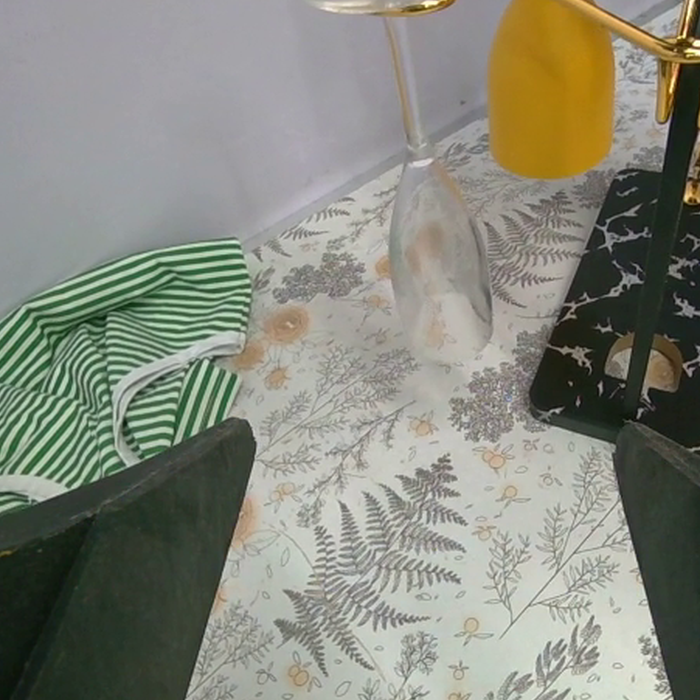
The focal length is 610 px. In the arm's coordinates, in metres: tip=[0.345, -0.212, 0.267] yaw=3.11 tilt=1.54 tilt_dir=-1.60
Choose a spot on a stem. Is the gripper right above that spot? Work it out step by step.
Stem: pixel (418, 143)
Spot straight below the gripper: (489, 658)
Offset right in the image: about -0.008 m
Offset up in the image: about 0.155 m
Image right, in the arm's axes = (cos(yaw), sin(yaw)) = (cos(3.11), sin(3.11)) = (-1.000, 0.032)
Image up, in the arm's axes = (-sin(yaw), cos(yaw)) = (-0.032, -1.000)
Move = offset right * image right + offset up * image up = -0.008 * (-1.000, 0.032) + 0.155 * (-0.032, -1.000) = (0.003, -0.155) m
New position = tip + move = (0.345, -0.212) + (0.003, -0.155) = (0.348, -0.367) m
Distance to move = sqrt(0.003^2 + (-0.155)^2) = 0.155 m
Lined up (within 0.02 m)? 0.155 >= 0.02, so no
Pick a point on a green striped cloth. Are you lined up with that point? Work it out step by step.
Green striped cloth: pixel (93, 376)
Spot straight below the gripper: (489, 658)
Offset right in the image: about -0.302 m
Offset up in the image: about 0.207 m
Image right, in the arm's axes = (cos(yaw), sin(yaw)) = (cos(3.11), sin(3.11)) = (-1.000, 0.032)
Image up, in the arm's axes = (-sin(yaw), cos(yaw)) = (-0.032, -1.000)
Move = offset right * image right + offset up * image up = -0.302 * (-1.000, 0.032) + 0.207 * (-0.032, -1.000) = (0.295, -0.217) m
New position = tip + move = (0.345, -0.212) + (0.295, -0.217) = (0.640, -0.429) m
Distance to move = sqrt(0.295^2 + (-0.217)^2) = 0.366 m
Lined up (within 0.02 m)? 0.366 >= 0.02, so no
